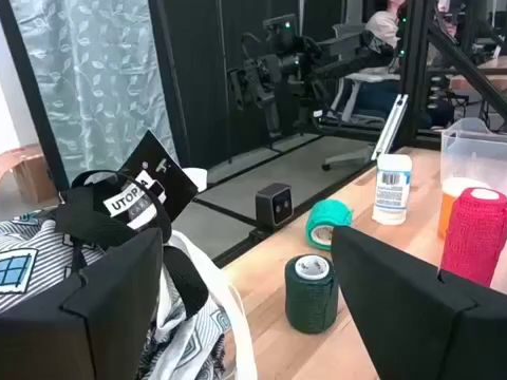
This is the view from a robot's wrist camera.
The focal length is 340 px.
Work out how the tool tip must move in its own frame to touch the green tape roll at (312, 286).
6.2 cm right; 11.6 cm down; 13.6 cm forward
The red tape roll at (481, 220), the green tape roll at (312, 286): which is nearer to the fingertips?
the green tape roll
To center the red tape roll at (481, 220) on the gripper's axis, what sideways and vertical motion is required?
19.2 cm right; 6.1 cm down
